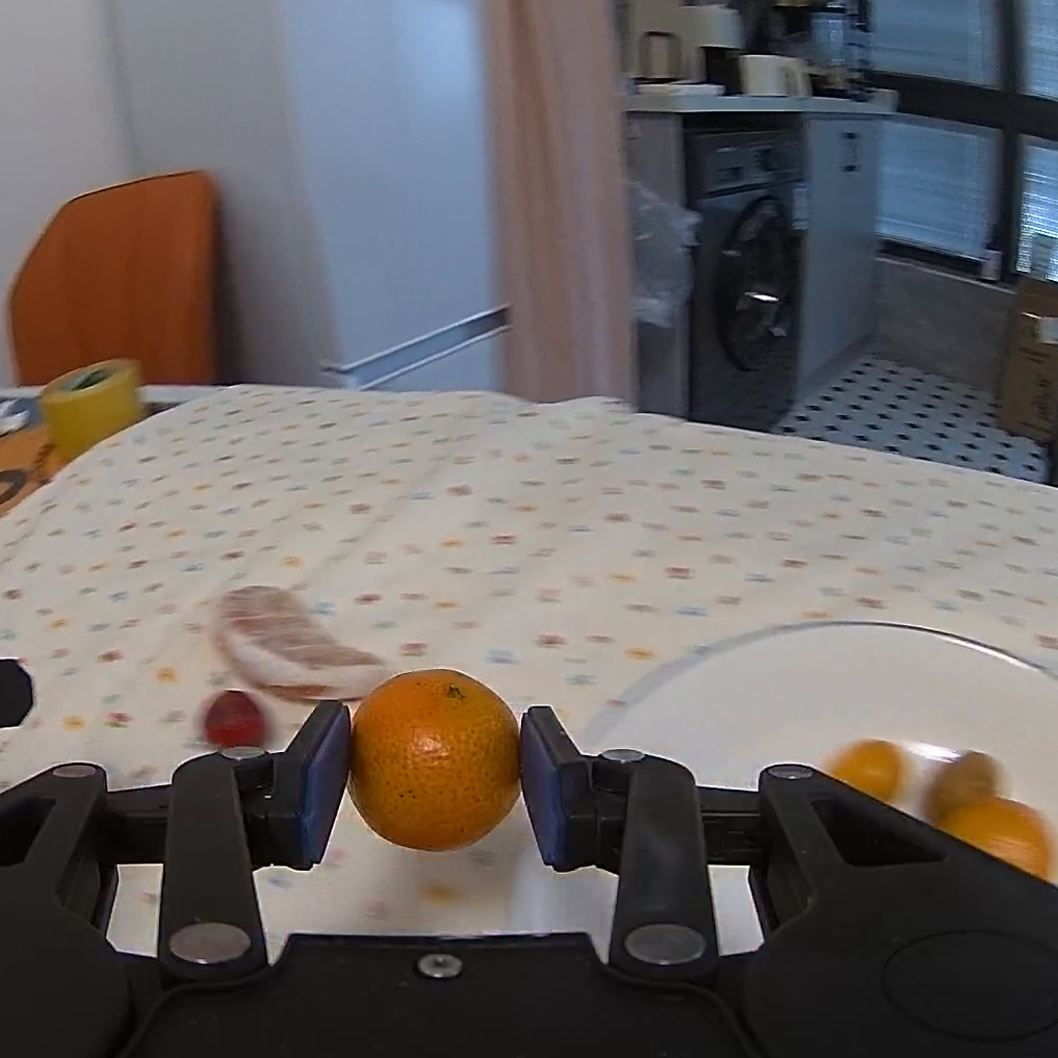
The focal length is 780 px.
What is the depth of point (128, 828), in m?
0.085
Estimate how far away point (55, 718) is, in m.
0.290
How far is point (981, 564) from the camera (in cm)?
30.5
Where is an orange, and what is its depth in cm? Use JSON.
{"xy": [434, 760], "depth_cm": 12.5}
